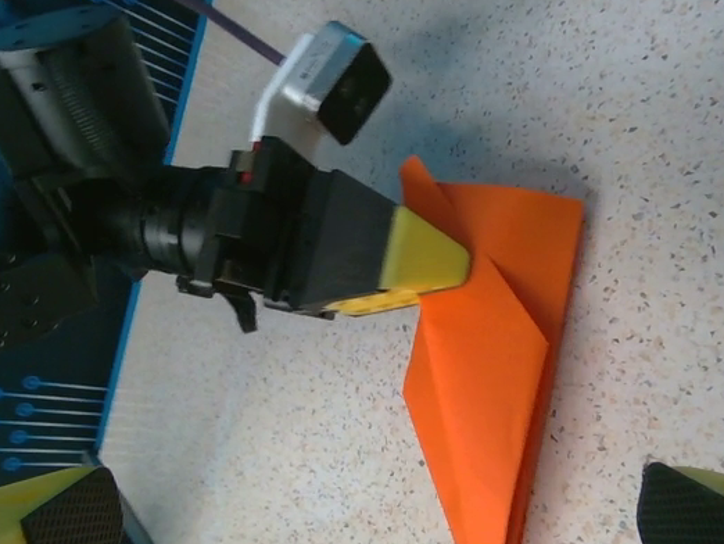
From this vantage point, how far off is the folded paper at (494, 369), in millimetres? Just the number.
222
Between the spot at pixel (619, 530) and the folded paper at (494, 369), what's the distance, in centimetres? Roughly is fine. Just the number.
7
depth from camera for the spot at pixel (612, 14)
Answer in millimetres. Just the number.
249
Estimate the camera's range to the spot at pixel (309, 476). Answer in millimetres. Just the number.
346
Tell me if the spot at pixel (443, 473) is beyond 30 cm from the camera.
No.
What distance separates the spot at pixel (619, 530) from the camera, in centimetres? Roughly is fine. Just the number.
19
